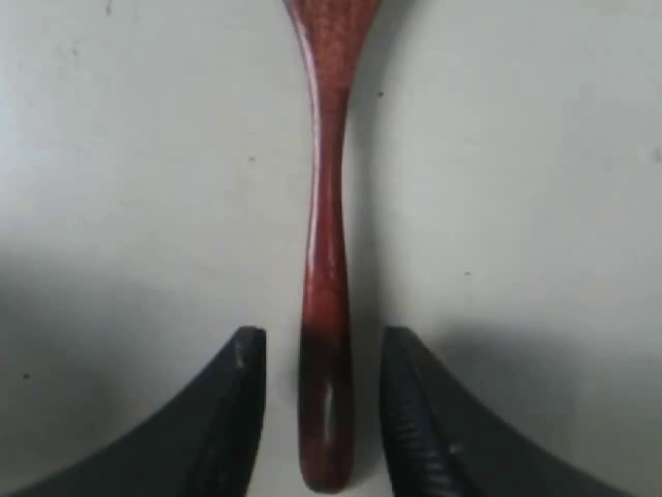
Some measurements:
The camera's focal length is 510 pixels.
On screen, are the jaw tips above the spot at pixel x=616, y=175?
No.
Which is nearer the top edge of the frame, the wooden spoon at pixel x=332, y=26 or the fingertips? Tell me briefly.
The wooden spoon at pixel x=332, y=26 is closer to the top edge than the fingertips.
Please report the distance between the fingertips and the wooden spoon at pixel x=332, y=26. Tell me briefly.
Close to 3.1 inches.
